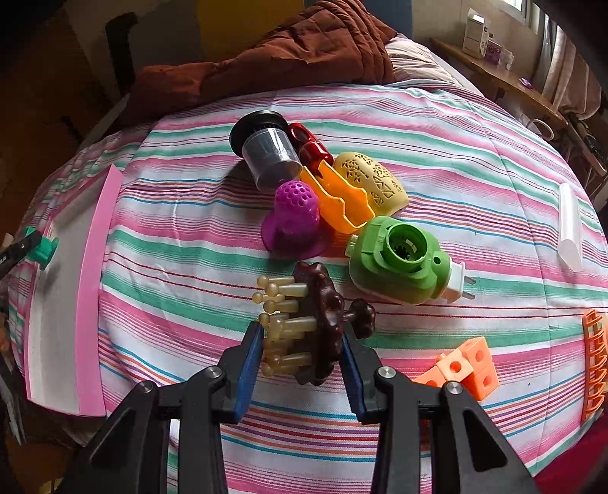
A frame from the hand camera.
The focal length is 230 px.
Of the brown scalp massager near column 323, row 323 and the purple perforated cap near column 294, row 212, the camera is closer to the brown scalp massager.
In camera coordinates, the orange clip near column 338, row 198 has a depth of 15.3 cm.
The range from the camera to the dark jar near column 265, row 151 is 17.3 cm.
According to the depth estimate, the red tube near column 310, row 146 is 19.3 cm from the camera.
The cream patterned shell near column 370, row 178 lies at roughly 16.8 cm from the camera.
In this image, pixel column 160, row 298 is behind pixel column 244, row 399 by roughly 9.4 cm.
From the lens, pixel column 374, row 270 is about 12.9 cm away.
